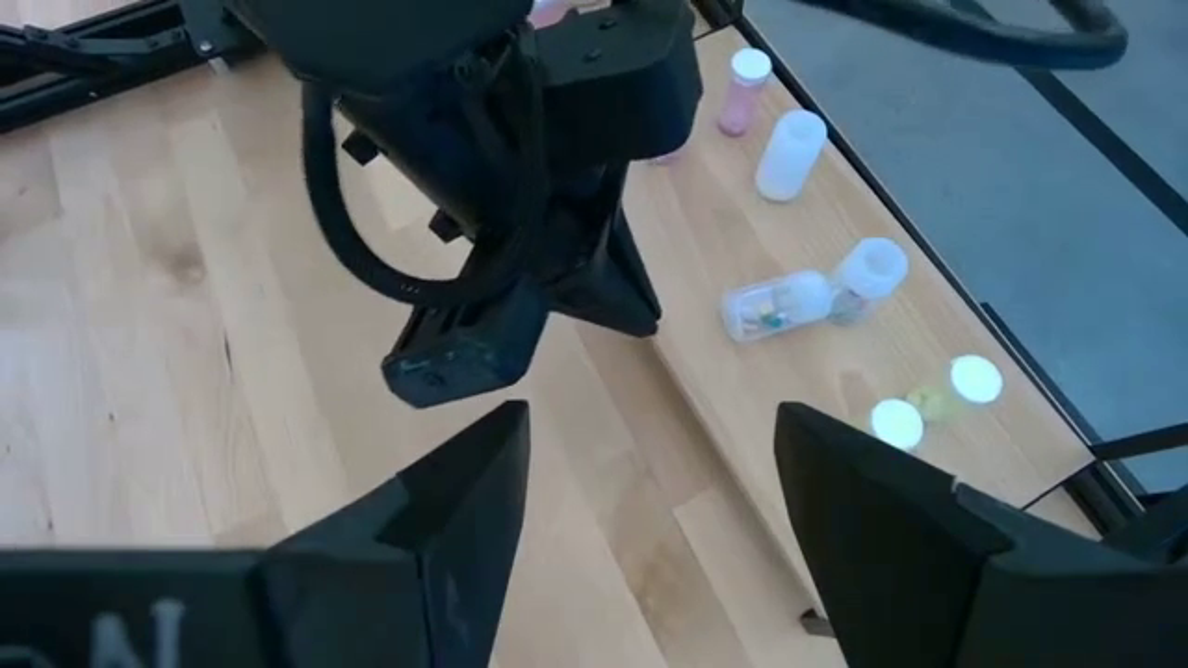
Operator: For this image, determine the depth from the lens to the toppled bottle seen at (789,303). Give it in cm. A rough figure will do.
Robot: 38 centimeters
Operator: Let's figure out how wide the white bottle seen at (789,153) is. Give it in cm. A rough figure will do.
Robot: 3 centimeters
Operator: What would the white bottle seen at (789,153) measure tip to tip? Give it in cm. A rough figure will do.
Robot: 7 centimeters
